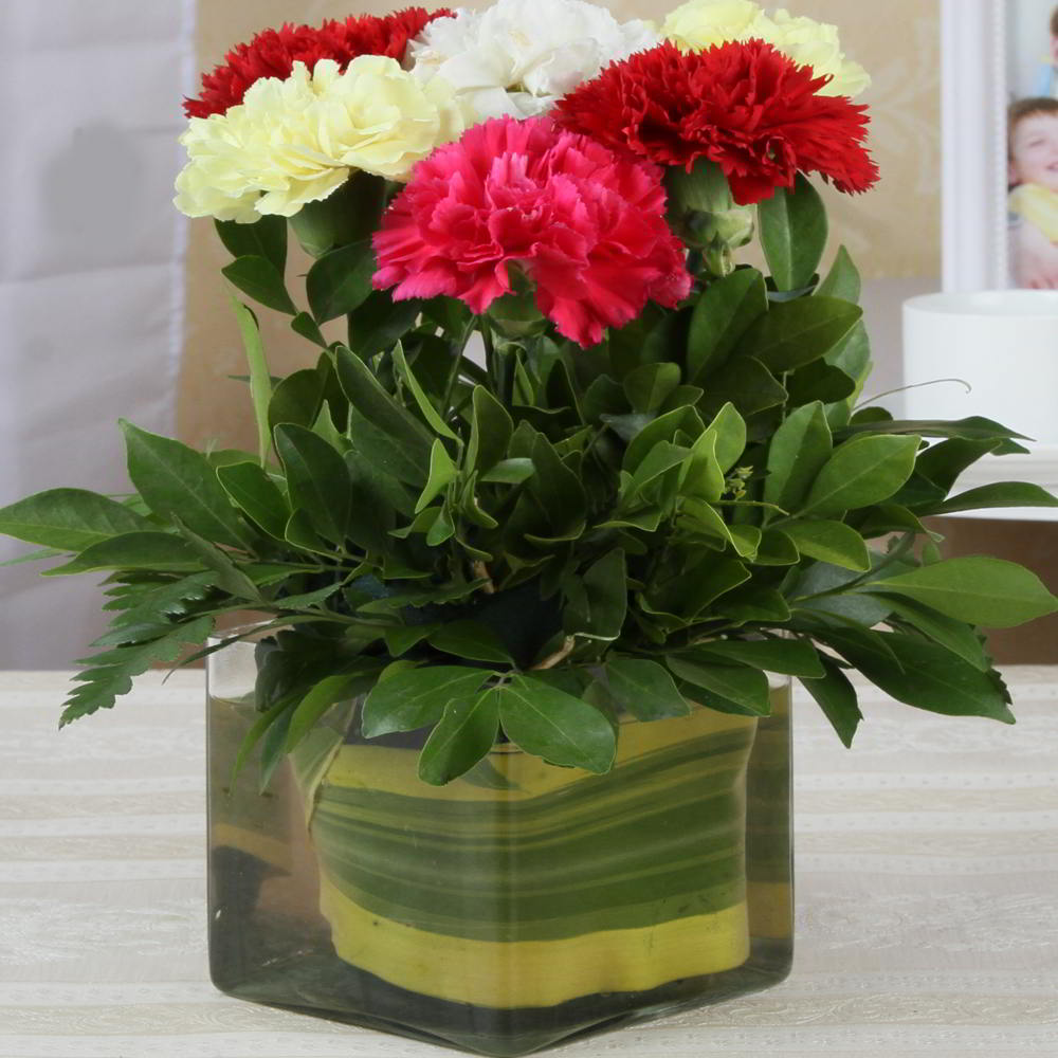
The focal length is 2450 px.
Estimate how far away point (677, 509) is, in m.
0.57
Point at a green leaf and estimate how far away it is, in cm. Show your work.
Pixel: (923, 673)
Edges: (819, 633), (1011, 713)
Span in the image = √((1011 − 819)² + (713 − 633)²) = 208 px
Real span ≈ 5.3 cm
Distance from the camera = focal length × real span ÷ span in the image = 2450 × 5.3 ÷ 208 = 62.4 cm
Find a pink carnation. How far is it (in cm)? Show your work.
Pixel: (535, 227)
Edges: (387, 211), (681, 247)
Span in the image = √((681 − 387)² + (247 − 211)²) = 296 px
Real span ≈ 6.5 cm
Distance from the camera = focal length × real span ÷ span in the image = 2450 × 6.5 ÷ 296 = 53.8 cm
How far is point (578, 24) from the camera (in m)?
0.58
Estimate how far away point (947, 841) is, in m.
0.79
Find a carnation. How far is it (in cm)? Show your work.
Pixel: (727, 116)
Edges: (575, 91), (863, 139)
Span in the image = √((863 − 575)² + (139 − 91)²) = 292 px
Real span ≈ 6.5 cm
Distance from the camera = focal length × real span ÷ span in the image = 2450 × 6.5 ÷ 292 = 54.5 cm
